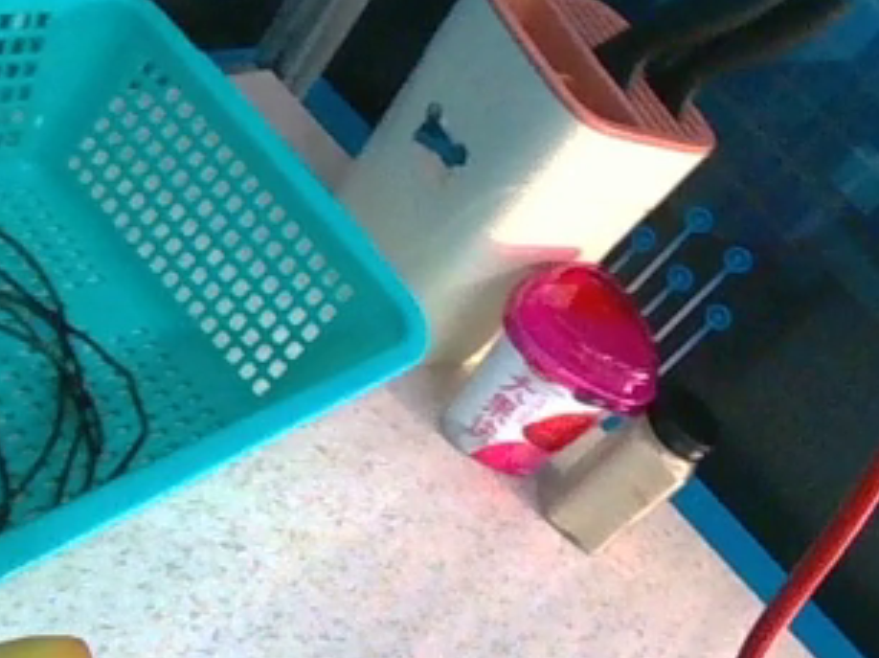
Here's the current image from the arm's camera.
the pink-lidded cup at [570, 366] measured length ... 129 mm
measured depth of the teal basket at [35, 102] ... 567 mm
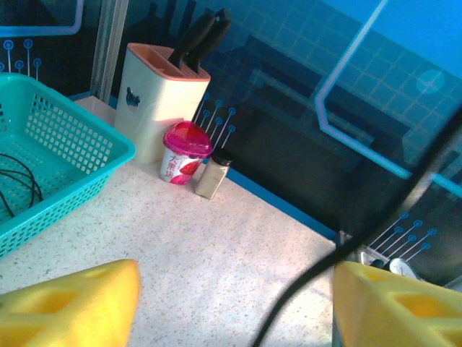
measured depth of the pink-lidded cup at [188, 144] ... 521 mm
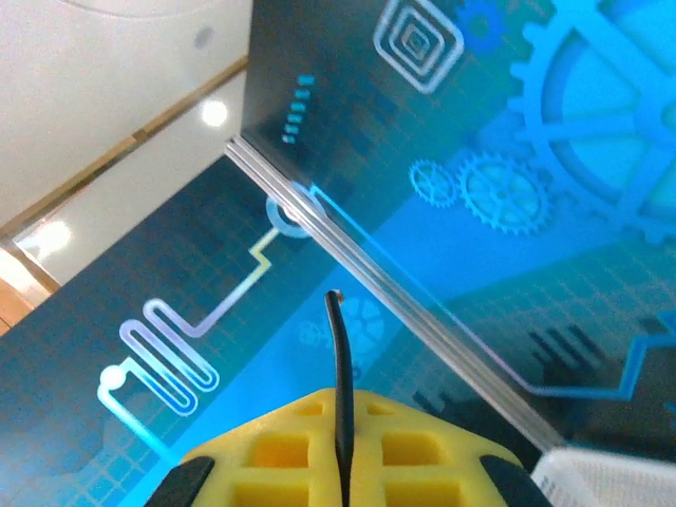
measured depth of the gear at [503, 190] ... 501 mm
